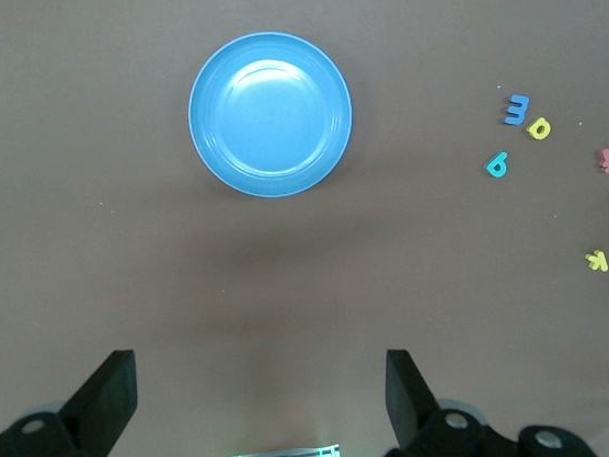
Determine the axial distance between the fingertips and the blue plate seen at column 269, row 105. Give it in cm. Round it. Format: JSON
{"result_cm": 38}

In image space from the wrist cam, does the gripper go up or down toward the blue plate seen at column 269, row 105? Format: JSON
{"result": "up"}

